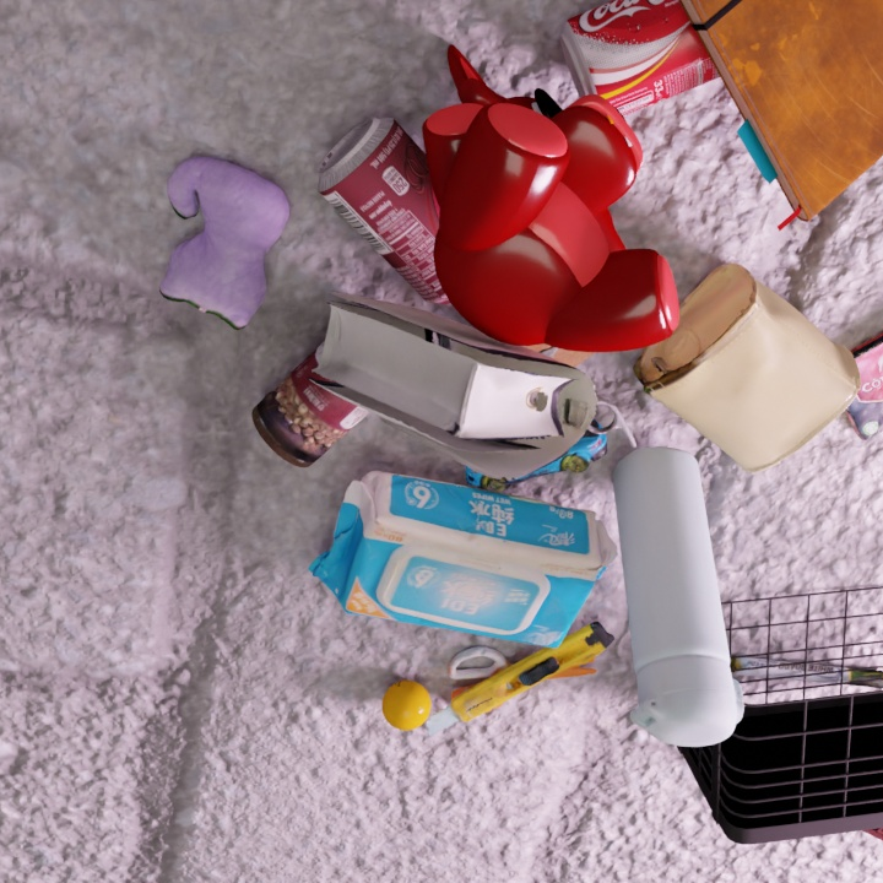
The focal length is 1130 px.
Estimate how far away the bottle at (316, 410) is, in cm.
75.8
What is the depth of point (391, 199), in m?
0.669
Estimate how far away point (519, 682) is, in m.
0.930
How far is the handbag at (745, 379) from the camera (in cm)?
78.3
